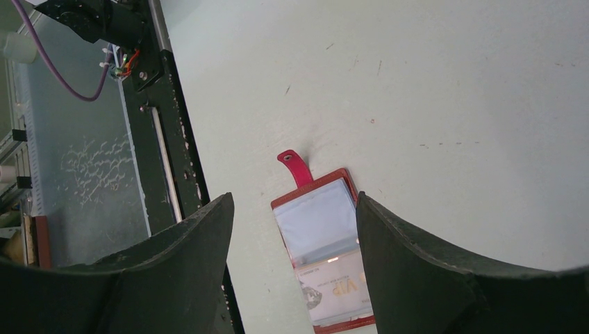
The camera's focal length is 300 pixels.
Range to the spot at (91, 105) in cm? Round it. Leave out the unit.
59
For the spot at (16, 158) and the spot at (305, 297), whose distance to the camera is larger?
spot at (16, 158)
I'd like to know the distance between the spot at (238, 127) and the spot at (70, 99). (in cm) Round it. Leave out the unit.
47
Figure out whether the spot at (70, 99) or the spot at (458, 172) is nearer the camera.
spot at (458, 172)
